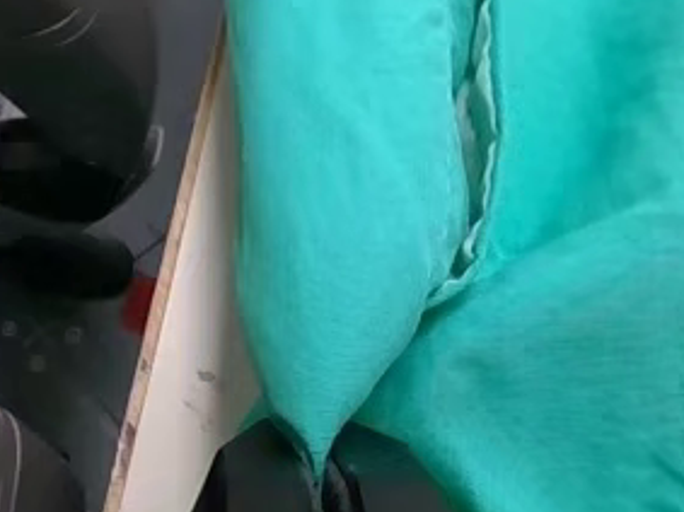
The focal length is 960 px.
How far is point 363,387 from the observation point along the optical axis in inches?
3.60

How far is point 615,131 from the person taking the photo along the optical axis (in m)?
0.116

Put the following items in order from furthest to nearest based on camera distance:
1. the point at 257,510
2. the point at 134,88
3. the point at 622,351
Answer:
1. the point at 134,88
2. the point at 622,351
3. the point at 257,510

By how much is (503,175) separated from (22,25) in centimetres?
33.4

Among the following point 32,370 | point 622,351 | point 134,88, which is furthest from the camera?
point 32,370

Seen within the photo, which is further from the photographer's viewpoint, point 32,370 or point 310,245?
point 32,370

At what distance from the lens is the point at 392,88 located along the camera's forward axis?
4.12 inches

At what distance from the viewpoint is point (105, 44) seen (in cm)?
44.5

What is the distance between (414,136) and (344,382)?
0.029 metres

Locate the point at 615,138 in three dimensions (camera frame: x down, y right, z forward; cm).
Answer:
(-1.3, 3.0, 11.5)

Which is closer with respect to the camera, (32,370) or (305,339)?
(305,339)

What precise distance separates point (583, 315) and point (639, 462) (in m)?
0.017

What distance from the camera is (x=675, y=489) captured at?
0.103m

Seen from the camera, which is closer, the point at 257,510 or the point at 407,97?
the point at 257,510

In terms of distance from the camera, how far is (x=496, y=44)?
120mm

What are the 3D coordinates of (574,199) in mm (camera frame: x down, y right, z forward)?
(-6, 26, 115)

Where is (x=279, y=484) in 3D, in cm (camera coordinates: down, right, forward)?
(1.9, -0.5, 8.0)

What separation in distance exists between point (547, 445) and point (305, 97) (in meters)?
0.044

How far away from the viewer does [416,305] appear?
3.82 inches

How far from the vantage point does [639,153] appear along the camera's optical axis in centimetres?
11.3

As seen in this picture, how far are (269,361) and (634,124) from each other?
53mm

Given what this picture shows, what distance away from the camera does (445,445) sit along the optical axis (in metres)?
0.100
